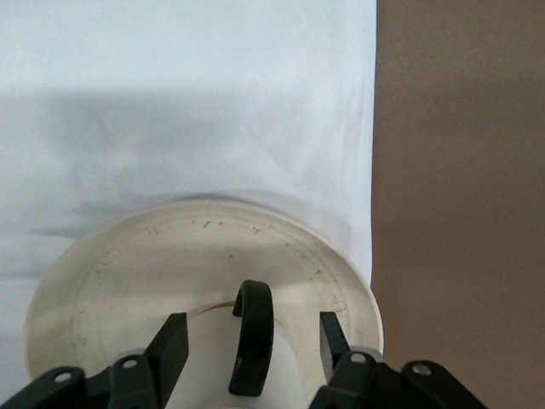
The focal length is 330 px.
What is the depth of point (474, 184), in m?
0.226
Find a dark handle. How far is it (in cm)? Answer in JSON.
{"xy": [252, 337], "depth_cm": 15.7}
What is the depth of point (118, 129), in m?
0.193
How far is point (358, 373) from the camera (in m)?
0.104
